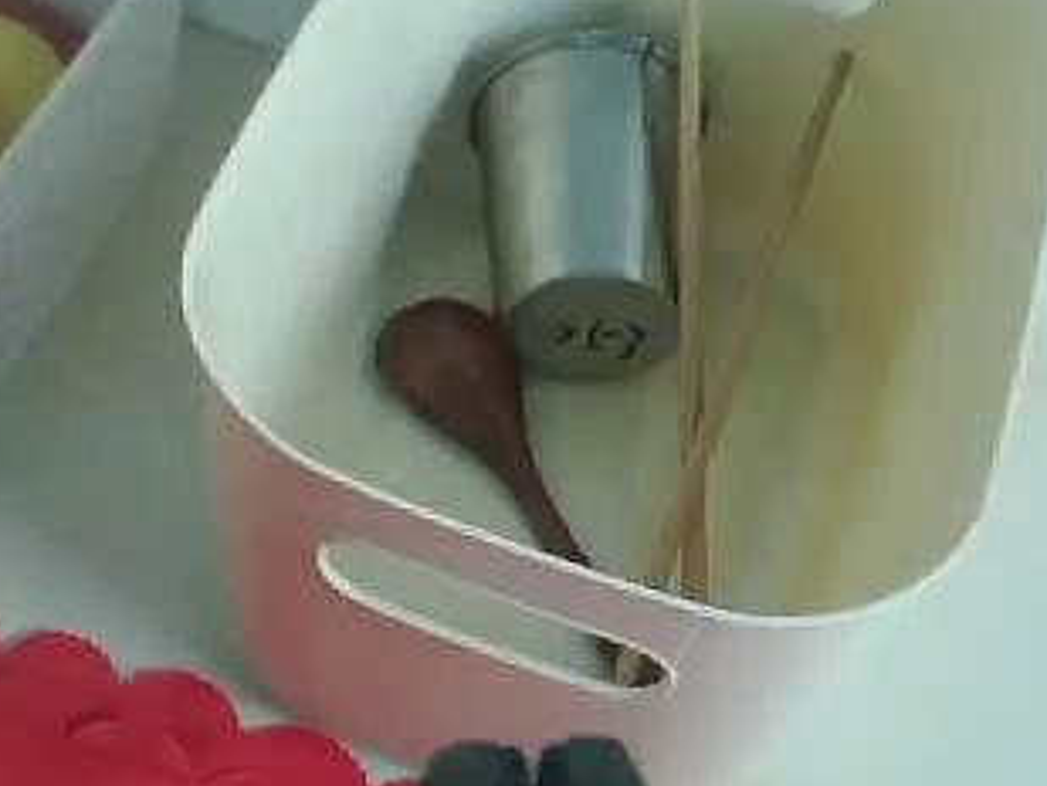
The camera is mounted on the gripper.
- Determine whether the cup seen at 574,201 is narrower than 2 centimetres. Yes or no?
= no
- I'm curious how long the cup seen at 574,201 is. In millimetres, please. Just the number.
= 105
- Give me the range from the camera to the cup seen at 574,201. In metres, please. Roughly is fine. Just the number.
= 0.48
